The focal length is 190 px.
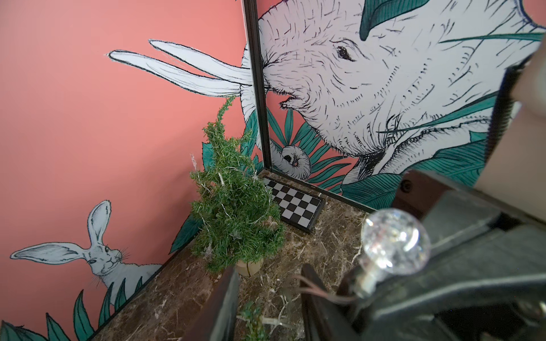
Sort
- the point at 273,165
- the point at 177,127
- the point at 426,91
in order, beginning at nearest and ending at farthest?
the point at 426,91
the point at 177,127
the point at 273,165

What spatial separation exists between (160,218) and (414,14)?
0.819 m

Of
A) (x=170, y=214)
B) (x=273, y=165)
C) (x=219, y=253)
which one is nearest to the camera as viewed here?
(x=219, y=253)

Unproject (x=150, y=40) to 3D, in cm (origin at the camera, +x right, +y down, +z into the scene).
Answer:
(-28.1, -28.0, 45.7)

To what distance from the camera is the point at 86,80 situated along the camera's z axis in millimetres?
387

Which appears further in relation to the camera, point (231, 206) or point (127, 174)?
point (127, 174)

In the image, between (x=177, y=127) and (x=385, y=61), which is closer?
(x=385, y=61)

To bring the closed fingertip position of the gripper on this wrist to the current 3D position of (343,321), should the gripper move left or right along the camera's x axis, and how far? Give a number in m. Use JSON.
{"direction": "right", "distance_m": 0.024}

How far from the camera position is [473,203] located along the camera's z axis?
0.275 ft

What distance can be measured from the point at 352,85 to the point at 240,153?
413 millimetres

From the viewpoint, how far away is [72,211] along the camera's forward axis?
420 millimetres

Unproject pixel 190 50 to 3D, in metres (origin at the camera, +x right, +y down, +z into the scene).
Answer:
(-0.219, -0.303, 0.537)

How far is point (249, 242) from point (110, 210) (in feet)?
1.188

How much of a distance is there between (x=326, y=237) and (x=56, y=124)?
0.723m

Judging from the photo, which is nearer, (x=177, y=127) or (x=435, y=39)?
(x=435, y=39)

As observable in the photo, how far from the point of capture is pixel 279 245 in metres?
0.457

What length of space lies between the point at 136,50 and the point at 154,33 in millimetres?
60

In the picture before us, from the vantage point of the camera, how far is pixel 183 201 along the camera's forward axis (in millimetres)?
652

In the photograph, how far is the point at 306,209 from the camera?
69.6 centimetres

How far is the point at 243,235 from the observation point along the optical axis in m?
0.442

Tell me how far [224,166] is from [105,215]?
1.157 ft

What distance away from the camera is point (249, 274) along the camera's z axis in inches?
22.22

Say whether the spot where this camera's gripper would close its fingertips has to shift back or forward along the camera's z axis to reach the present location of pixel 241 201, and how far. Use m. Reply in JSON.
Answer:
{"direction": "forward", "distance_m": 0.327}

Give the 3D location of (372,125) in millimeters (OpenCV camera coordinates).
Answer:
(321, -116, 588)

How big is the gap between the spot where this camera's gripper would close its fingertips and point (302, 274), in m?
0.017

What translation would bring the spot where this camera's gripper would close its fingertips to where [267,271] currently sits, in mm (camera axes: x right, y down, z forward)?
(-2, 247, 476)

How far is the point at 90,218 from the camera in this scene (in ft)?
1.475
